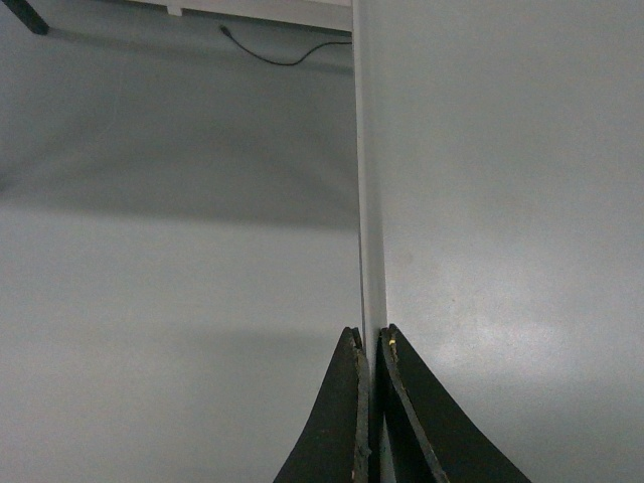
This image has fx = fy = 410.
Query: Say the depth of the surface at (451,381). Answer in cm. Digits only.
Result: 10.4
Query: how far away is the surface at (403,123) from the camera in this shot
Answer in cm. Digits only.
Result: 12.9
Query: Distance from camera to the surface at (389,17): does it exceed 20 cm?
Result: Nope
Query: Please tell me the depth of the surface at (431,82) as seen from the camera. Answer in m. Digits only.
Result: 0.134
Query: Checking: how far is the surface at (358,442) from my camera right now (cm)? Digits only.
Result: 6.8
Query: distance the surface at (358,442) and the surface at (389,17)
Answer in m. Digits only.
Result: 0.134
